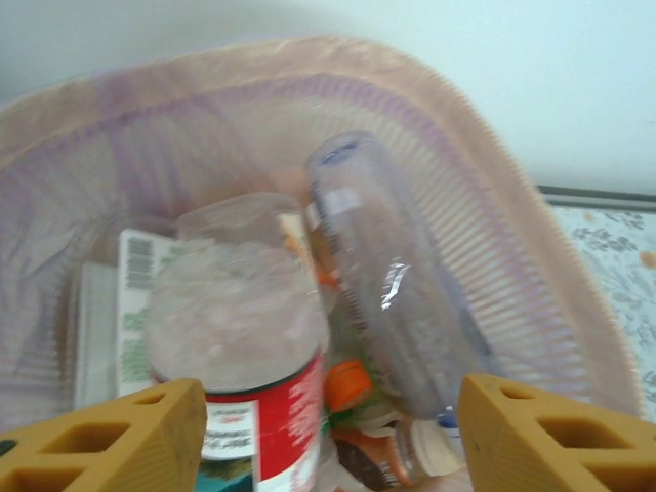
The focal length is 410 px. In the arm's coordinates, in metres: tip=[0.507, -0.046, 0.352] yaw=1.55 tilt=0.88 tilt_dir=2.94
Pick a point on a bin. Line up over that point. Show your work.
Bin: at (410, 72)
Going straight down, the gripper lands at: (305, 404)
Offset right in the image ≈ 0.057 m
Offset up in the image ≈ 0.164 m
Image right, in the arm's axes = (cos(yaw), sin(yaw)) = (cos(1.55), sin(1.55)) = (0.021, 1.000)
Image up, in the arm's axes = (-sin(yaw), cos(yaw)) = (-1.000, 0.021)
Move = offset right × image right + offset up × image up = 0.057 × (0.021, 1.000) + 0.164 × (-1.000, 0.021) = (-0.163, 0.060) m
New position = tip + move = (0.507, -0.046) + (-0.163, 0.060) = (0.344, 0.014) m
Distance to move = √((-0.163)² + 0.060²) = 0.174 m
Lined up to begin with (within 0.02 m)? 0.174 ≥ 0.02, so no
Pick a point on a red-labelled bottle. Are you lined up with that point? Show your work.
Red-labelled bottle: at (247, 339)
Going straight down, the gripper lands at: (305, 404)
Offset right in the image ≈ -0.020 m
Offset up in the image ≈ 0.017 m
Image right, in the arm's axes = (cos(yaw), sin(yaw)) = (cos(1.55), sin(1.55)) = (0.021, 1.000)
Image up, in the arm's axes = (-sin(yaw), cos(yaw)) = (-1.000, 0.021)
Move = offset right × image right + offset up × image up = -0.020 × (0.021, 1.000) + 0.017 × (-1.000, 0.021) = (-0.017, -0.020) m
New position = tip + move = (0.507, -0.046) + (-0.017, -0.020) = (0.490, -0.066) m
Distance to move = √((-0.017)² + (-0.020)²) = 0.026 m
Lined up (within 0.02 m)? 0.026 ≥ 0.02, so no
